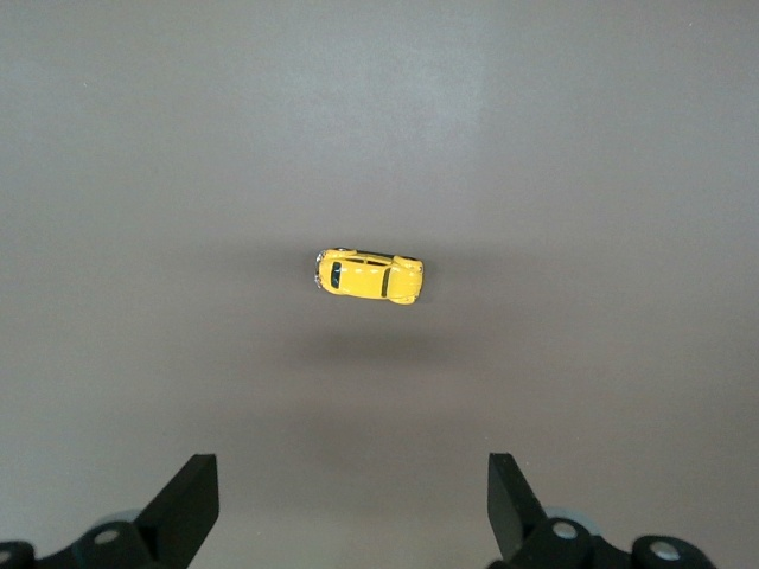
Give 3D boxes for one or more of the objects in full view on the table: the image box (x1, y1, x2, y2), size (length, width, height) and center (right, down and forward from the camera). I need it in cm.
1. yellow toy car: [315, 248, 423, 305], [10.4, 4.5, 3.5], [-1.0, -1.1, 46.3] cm

